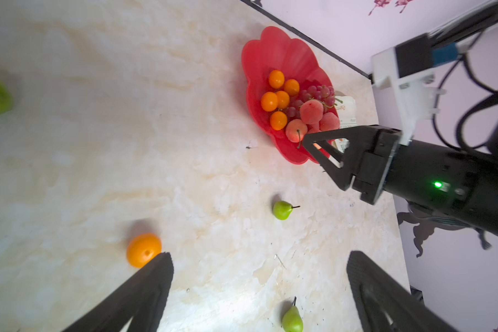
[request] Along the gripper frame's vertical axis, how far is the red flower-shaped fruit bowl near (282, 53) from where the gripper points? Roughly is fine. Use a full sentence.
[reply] In the tool frame, the vertical correction needed to align with the red flower-shaped fruit bowl near (282, 53) is 10 cm up.
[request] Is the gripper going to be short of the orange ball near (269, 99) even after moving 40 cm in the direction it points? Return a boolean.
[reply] false
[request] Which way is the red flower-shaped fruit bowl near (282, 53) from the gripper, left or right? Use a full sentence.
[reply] In the photo, the red flower-shaped fruit bowl near (282, 53) is found to the right of the gripper.
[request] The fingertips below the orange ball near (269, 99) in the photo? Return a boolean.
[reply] True.
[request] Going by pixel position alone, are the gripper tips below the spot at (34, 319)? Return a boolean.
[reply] False.
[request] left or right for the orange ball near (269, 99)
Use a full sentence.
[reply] The lateral correction needed for the orange ball near (269, 99) is to the right.
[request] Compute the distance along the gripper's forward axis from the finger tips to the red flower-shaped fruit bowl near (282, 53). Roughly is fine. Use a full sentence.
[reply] Along the gripper's pointing direction, the red flower-shaped fruit bowl near (282, 53) lies ahead of the fingertips by 37 cm.
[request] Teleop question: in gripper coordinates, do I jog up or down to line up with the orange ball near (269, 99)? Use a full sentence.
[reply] For pointing at the orange ball near (269, 99), the required vertical shift in the gripper's own frame is up.
